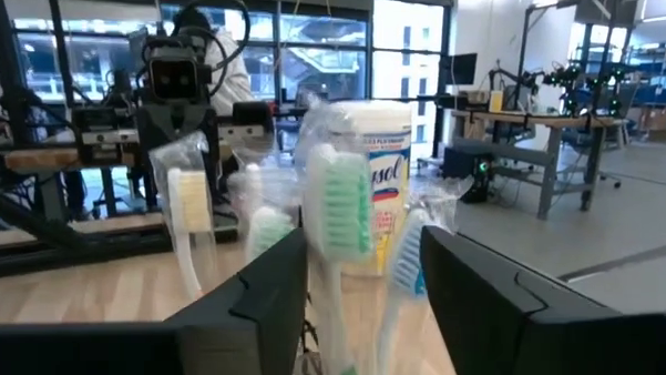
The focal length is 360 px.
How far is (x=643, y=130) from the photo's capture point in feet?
15.50

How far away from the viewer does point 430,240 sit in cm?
9.9

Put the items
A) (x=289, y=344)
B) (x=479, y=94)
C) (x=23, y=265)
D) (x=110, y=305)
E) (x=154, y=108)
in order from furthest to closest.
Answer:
(x=479, y=94), (x=23, y=265), (x=110, y=305), (x=154, y=108), (x=289, y=344)

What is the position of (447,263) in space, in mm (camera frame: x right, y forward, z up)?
(28, 87, -18)

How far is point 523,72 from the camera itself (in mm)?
3578

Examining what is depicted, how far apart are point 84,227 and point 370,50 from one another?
4826 mm

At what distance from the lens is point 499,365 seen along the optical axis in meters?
0.07

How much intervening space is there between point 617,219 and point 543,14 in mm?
2110

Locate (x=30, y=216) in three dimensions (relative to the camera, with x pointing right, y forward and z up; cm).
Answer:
(-37.8, 44.9, -3.7)

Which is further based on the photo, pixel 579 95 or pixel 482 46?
pixel 482 46

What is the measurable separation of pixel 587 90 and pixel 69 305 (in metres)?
3.90

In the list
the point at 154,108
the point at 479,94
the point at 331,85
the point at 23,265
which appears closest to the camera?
the point at 154,108

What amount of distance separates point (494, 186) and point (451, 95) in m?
1.13

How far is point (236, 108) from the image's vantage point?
1.277ft

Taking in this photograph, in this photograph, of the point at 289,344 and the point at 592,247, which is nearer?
the point at 289,344

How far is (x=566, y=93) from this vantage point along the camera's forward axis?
3.17m

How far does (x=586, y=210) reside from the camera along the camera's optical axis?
3.09 metres

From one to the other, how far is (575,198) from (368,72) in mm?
2968

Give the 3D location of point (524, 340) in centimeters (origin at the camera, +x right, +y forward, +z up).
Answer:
(3.2, 6.0, -2.6)

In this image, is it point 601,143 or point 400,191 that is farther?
point 601,143

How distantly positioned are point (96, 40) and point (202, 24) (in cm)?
407.1

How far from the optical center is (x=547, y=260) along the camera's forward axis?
2241 mm

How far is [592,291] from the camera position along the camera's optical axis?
1920 mm
